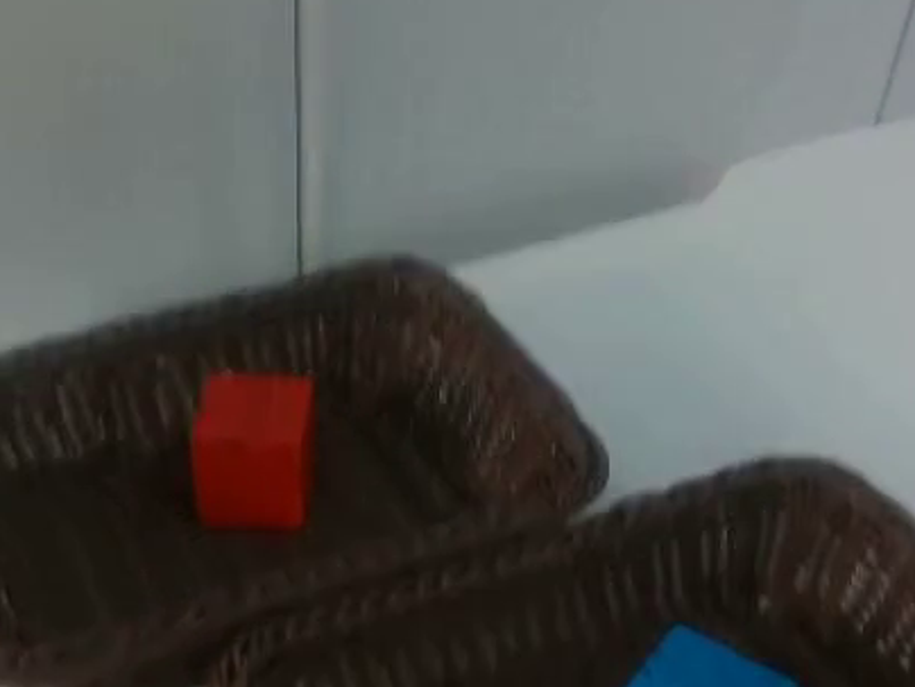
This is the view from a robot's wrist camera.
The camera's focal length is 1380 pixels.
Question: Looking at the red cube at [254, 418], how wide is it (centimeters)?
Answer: 5 centimeters

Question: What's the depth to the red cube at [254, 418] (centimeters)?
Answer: 60 centimeters

